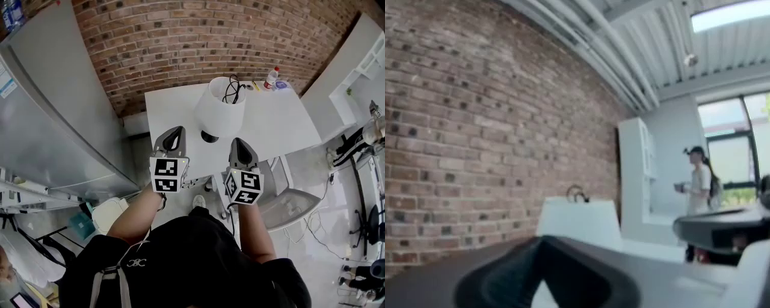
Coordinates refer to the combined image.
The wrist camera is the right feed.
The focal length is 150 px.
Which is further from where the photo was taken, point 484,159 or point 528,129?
point 528,129

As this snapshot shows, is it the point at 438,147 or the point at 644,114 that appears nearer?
the point at 438,147

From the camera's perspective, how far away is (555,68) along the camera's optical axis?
1.18 metres

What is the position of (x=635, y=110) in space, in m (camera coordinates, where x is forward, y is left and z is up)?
(2.905, -1.115, 0.821)

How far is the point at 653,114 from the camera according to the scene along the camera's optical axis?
9.091ft

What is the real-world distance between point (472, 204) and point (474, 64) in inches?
28.98

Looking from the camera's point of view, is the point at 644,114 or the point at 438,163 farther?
the point at 644,114

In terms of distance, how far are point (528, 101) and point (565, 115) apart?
0.35 metres

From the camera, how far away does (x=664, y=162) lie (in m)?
2.52

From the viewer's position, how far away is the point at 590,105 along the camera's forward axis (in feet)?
5.05

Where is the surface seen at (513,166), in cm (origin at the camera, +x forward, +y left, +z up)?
(76.6, 34.0, -6.5)

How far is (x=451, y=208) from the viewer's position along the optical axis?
18.98 inches

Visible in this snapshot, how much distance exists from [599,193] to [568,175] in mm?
492

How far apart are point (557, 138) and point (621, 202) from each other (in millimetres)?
1259

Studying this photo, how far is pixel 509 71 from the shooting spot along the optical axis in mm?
813

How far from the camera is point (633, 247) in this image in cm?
89.3

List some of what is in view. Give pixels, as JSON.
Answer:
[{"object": "window", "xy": [746, 159]}]

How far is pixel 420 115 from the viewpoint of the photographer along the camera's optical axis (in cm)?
41.8
